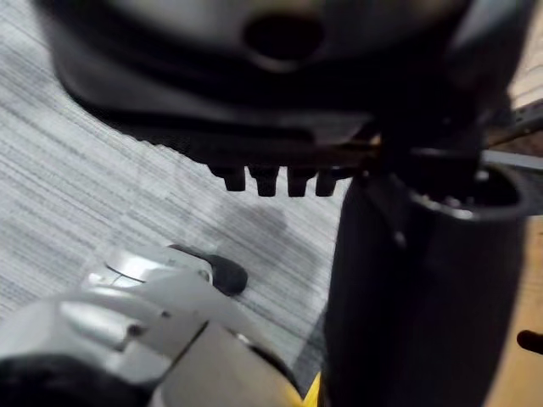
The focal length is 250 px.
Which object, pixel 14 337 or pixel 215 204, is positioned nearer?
pixel 14 337

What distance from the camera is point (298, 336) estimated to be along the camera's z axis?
59.2cm

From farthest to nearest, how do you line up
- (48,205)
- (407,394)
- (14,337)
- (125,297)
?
(48,205)
(125,297)
(14,337)
(407,394)

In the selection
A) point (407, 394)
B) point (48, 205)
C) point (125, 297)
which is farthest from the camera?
point (48, 205)

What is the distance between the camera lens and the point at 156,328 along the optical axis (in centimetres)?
9.4

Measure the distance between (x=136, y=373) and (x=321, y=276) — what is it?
0.560m

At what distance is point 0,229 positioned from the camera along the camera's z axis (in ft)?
1.511

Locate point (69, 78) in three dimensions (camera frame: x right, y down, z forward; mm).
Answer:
(-51, -34, 60)

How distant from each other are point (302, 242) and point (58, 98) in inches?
22.37

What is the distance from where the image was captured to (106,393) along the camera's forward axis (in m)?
0.064

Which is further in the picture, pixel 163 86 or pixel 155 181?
pixel 155 181

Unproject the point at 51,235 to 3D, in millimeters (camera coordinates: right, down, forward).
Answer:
(-442, 34, 481)

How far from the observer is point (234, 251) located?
0.555 metres

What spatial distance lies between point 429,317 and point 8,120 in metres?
0.713

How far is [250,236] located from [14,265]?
1.456 feet

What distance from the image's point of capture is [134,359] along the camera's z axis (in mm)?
75

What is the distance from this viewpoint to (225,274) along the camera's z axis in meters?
0.537

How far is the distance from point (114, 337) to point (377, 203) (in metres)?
0.087

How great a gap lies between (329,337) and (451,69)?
2.41 inches

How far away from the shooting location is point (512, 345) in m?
0.359

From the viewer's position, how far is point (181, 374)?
0.075m

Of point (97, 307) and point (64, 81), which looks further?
point (97, 307)

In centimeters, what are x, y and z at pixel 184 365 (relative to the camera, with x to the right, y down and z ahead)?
(-3.1, 4.6, 7.9)
